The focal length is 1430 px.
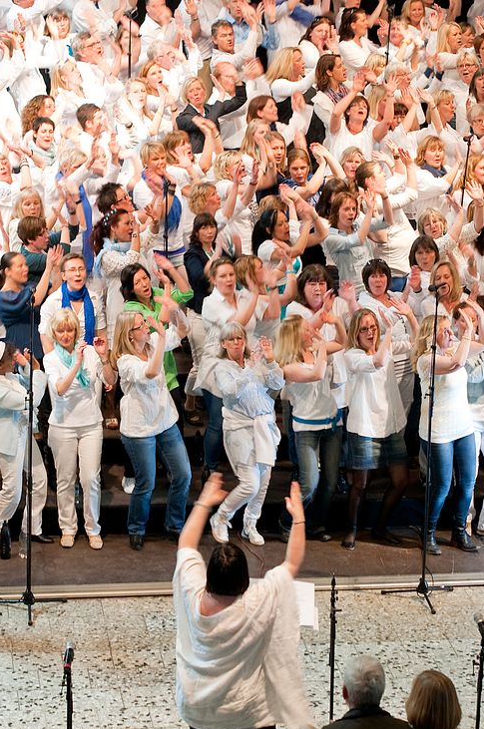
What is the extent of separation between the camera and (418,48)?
12702 mm

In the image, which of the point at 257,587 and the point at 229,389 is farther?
the point at 229,389

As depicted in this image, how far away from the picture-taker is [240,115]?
450 inches

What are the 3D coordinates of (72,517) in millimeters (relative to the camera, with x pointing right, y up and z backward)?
(-1045, -940, -8763)

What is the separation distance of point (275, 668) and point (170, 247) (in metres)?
4.98

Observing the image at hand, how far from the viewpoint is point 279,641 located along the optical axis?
5.49m

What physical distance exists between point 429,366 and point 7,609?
291 centimetres

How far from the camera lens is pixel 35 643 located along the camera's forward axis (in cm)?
755

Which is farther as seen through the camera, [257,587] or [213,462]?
[213,462]

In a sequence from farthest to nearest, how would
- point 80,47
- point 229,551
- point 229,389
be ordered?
point 80,47
point 229,389
point 229,551

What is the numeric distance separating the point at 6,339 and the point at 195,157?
7.69 feet

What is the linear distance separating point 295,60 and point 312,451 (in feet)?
11.8

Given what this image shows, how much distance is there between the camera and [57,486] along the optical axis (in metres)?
8.72

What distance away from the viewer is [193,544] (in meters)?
5.57

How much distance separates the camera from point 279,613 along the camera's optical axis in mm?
5456

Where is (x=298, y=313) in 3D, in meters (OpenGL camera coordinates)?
(0.36, 0.32, -8.95)

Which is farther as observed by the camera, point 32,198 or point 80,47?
point 80,47

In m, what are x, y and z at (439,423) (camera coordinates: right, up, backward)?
(1.22, -0.36, -8.80)

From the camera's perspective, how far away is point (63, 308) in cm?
866

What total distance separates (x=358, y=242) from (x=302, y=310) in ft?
3.06

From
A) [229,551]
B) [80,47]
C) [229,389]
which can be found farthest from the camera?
[80,47]

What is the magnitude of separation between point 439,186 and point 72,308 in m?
3.15

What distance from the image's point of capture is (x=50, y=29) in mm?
11987
